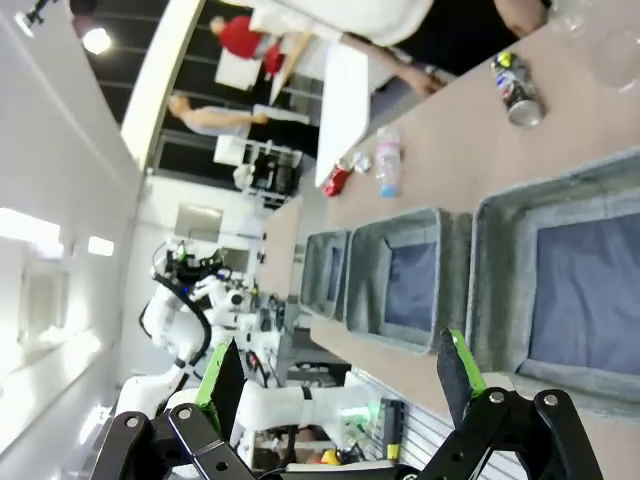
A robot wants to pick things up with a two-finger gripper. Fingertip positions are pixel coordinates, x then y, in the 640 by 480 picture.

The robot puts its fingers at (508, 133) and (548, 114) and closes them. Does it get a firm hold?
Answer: No

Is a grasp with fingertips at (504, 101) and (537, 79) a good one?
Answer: Yes

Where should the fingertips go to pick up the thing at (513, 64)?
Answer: [[499, 95], [538, 76]]

